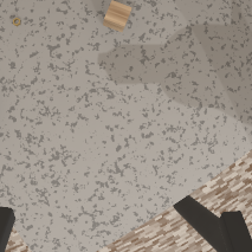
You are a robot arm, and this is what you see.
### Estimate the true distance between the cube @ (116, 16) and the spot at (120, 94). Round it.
About 10 centimetres.

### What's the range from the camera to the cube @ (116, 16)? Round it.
Somewhere near 34 centimetres.

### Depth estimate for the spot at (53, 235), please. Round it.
Somewhere near 36 centimetres.

